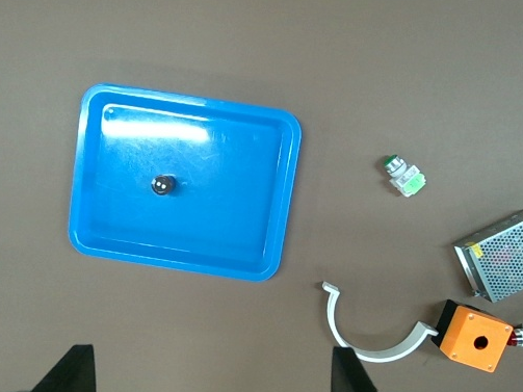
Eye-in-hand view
Prompt: I'm about to grab the blue tray. How wide is it?
Response: 33.2 centimeters.

Prompt: How far does the camera sit from the blue tray?
Response: 63.4 centimeters.

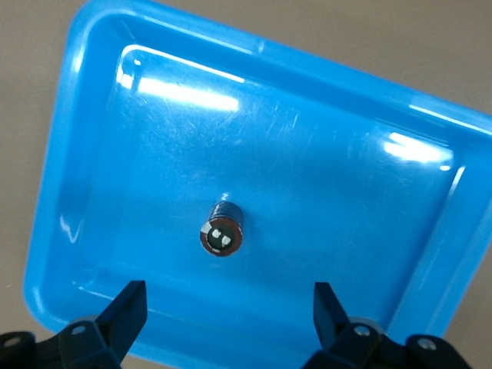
Prompt: I'm about to grab the capacitor. How wide is it?
Response: 2.8 centimeters.

Prompt: How far does the camera sit from the blue tray?
Response: 24.4 centimeters.

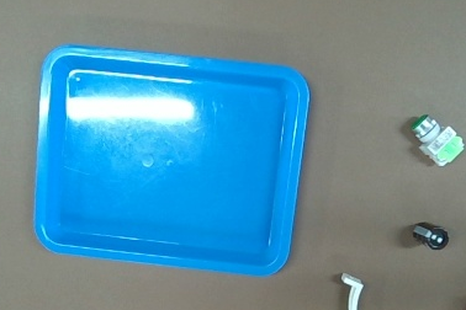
Prompt: How far does the camera sit from the blue tray?
Response: 62.9 centimeters.

